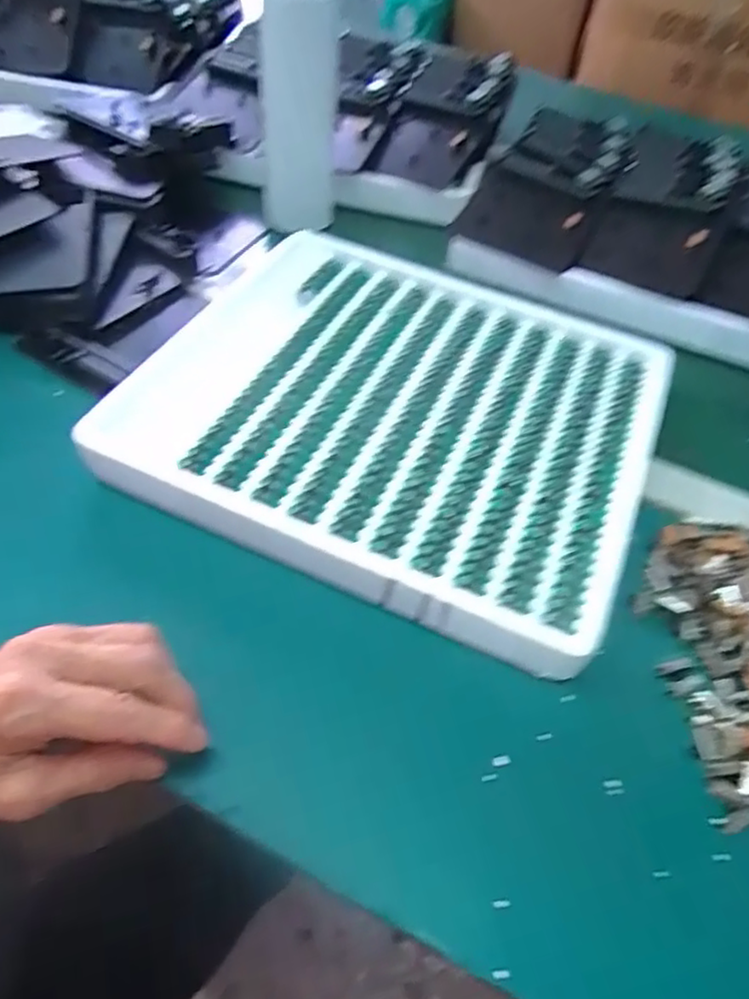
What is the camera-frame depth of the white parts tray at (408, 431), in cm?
45.2
